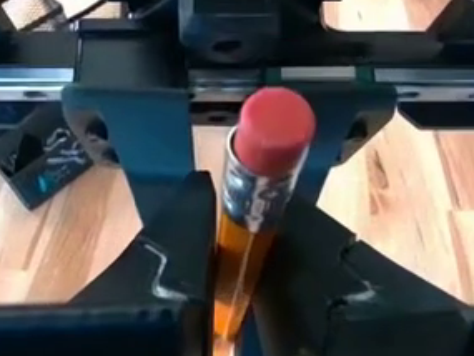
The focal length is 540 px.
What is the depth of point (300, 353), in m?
0.07
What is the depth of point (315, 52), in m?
0.12
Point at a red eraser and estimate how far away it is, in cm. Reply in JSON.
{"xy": [275, 128], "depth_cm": 6.4}
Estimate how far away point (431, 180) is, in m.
0.35
